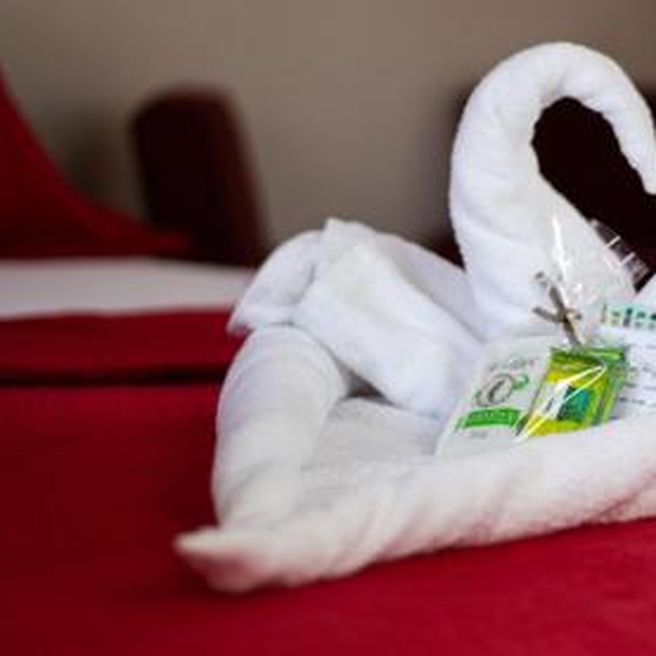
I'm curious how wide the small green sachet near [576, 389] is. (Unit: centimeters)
Around 5.7 cm across.

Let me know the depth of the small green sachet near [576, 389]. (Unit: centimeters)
Depth: 144.8 cm.

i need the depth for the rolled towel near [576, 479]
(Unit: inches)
Roughly 51.0 in.

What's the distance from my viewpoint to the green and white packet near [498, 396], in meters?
The camera is 1.469 m from the green and white packet near [498, 396].

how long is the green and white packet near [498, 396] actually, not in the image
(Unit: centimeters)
My estimate is 9.4 cm.

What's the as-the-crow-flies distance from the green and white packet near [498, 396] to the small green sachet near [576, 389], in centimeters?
My estimate is 5.5 cm.

